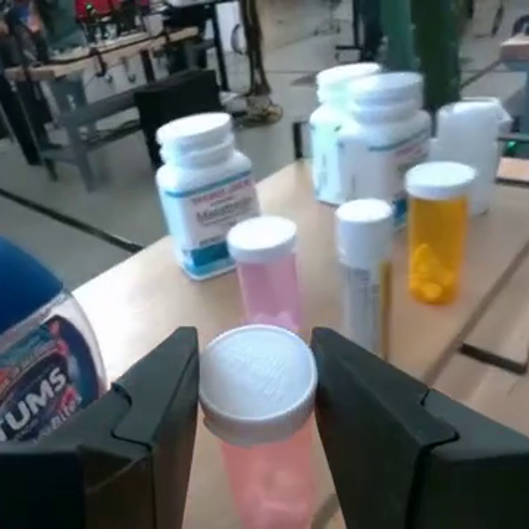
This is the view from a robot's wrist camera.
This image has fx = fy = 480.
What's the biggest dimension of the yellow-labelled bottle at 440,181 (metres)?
approximately 0.064 m

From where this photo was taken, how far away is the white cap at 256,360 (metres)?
approximately 0.101 m

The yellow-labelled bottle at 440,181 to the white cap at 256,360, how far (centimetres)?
approximately 13.4 cm

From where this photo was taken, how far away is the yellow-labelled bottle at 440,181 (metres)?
approximately 0.192 m

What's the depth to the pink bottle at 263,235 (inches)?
approximately 7.0 in

